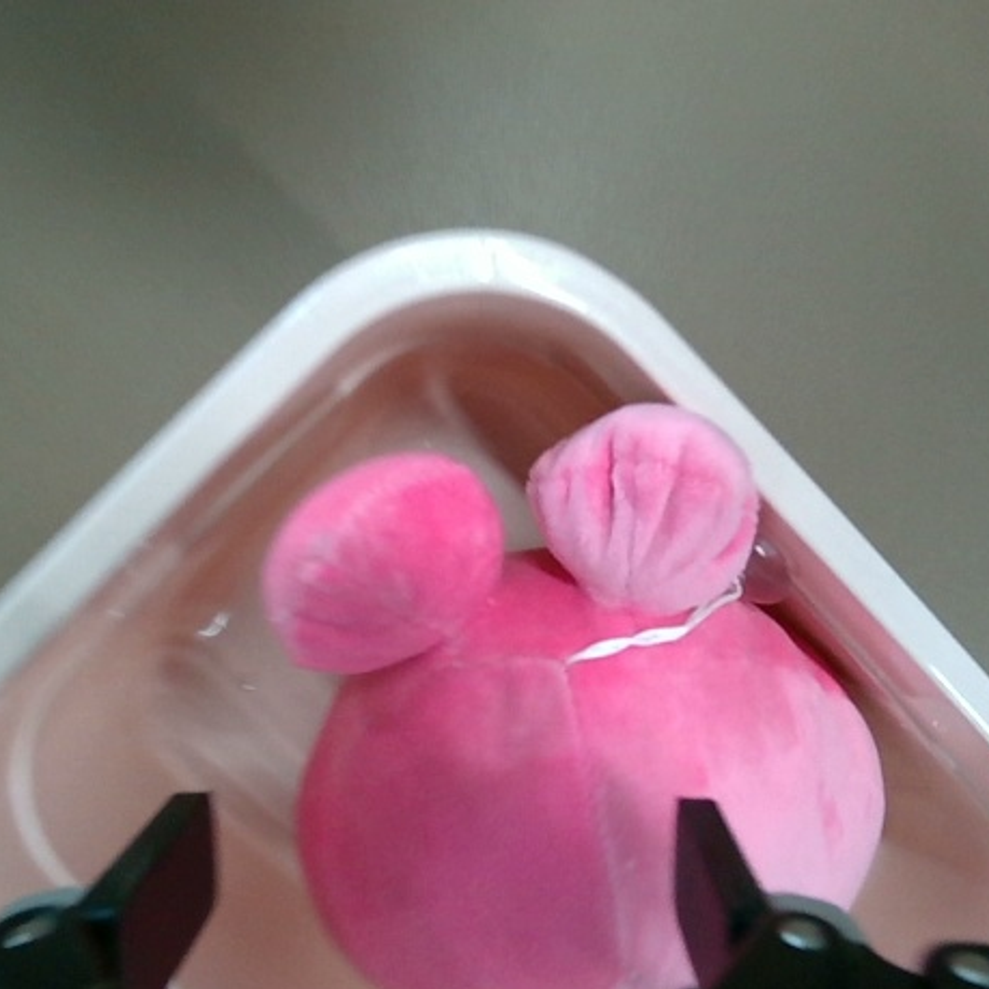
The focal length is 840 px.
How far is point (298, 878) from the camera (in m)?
0.329
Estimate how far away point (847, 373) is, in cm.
34.6
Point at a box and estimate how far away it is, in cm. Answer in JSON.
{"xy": [123, 679], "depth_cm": 30.6}
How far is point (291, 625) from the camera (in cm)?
19.2
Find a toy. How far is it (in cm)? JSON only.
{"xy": [531, 705], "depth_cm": 19.5}
